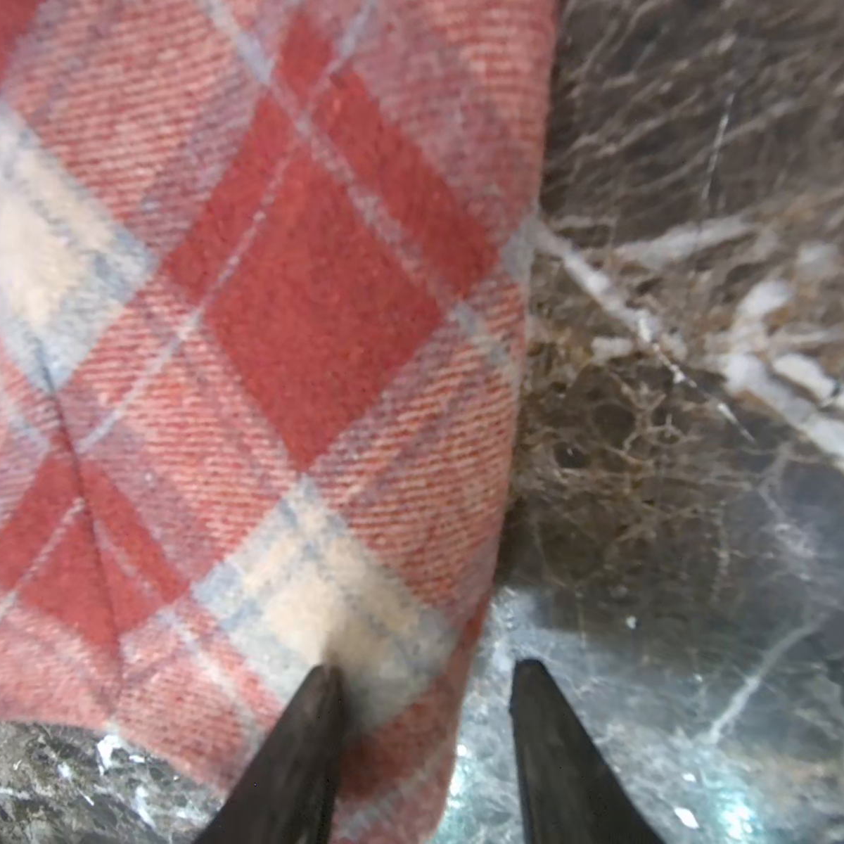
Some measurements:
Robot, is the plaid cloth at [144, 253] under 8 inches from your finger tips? yes
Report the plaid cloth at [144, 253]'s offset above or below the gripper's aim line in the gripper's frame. 2.9 inches up
